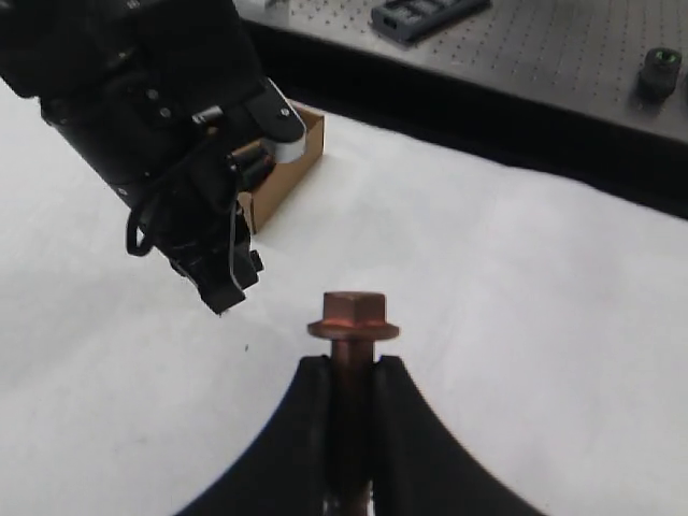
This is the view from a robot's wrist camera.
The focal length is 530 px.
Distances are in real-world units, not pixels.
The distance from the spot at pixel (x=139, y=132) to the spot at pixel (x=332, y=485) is 213 millimetres.
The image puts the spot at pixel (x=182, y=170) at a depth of 278 millimetres.
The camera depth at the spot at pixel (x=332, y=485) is 101 millimetres.
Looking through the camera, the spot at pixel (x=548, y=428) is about 417 millimetres away.
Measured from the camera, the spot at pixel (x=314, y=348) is 448 millimetres away.
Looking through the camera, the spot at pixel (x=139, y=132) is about 261 millimetres away.
